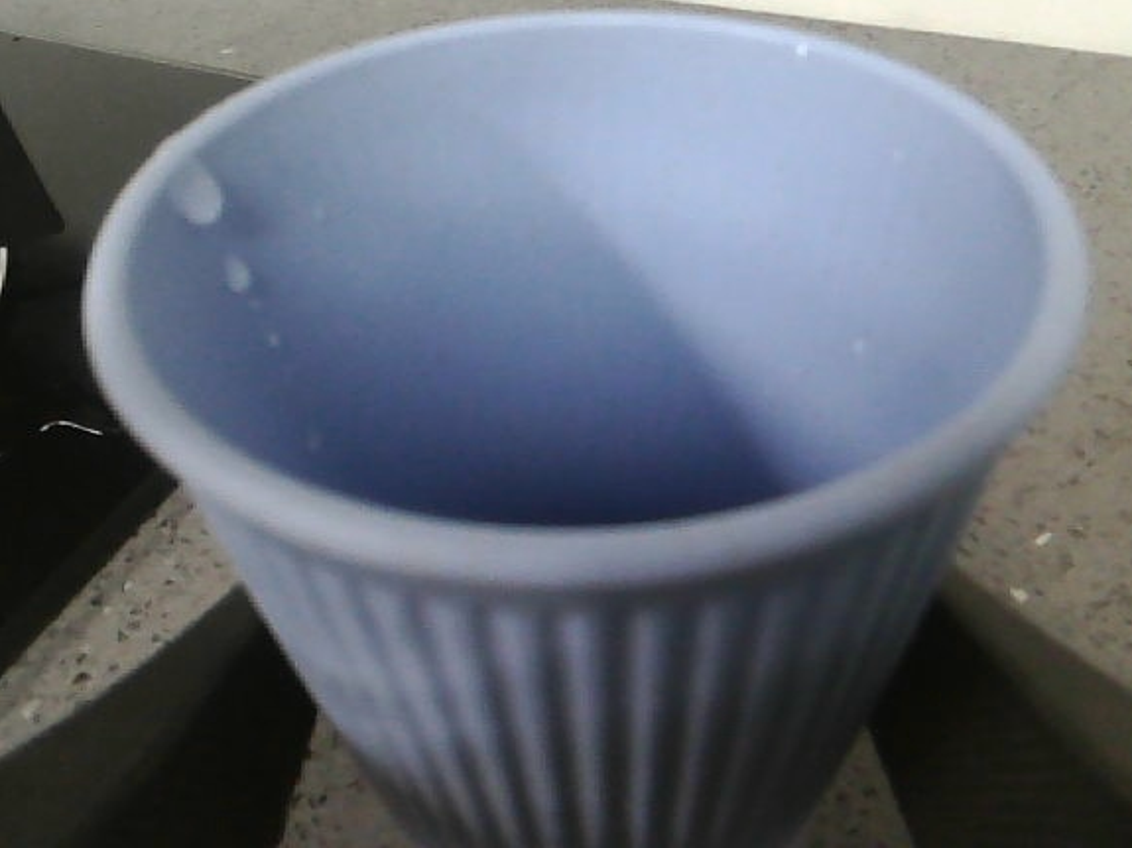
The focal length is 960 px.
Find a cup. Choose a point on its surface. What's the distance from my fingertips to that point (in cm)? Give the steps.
Where the fingertips would meet: at (607, 617), depth ≈ 11.7 cm
Cup: at (583, 361), depth ≈ 13.3 cm
Forward = object depth - fingertip depth = 13.3 - 11.7 = 1.6 cm
Right of the fingertips ≈ -0.3 cm
Down from the fingertips ≈ -3.1 cm
Straight-line distance = √(forward² + right² + down²) = √(1.6² + (-0.3)² + (-3.1)²) = 3.5 cm
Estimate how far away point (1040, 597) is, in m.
0.173
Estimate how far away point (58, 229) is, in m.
0.244
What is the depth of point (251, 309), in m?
0.100
